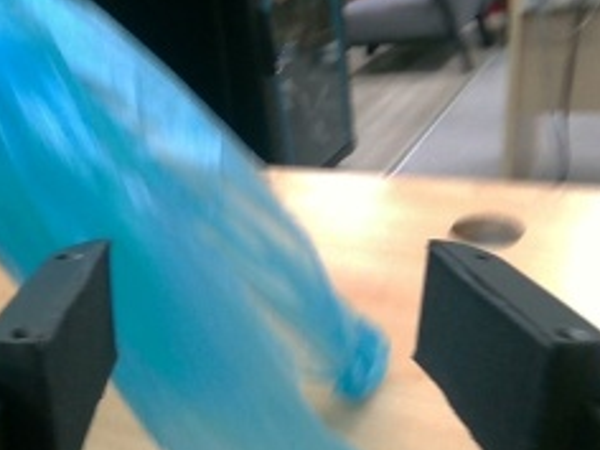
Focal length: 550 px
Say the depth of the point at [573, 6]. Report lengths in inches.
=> 55.3 inches
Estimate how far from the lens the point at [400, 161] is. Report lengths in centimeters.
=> 223.0 centimeters
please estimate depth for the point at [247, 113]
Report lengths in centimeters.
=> 157.2 centimeters
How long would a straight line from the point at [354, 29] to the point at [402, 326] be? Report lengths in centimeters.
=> 305.1 centimeters
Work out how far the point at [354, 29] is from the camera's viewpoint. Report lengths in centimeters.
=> 316.7 centimeters
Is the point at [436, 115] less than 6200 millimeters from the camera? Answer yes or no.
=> yes
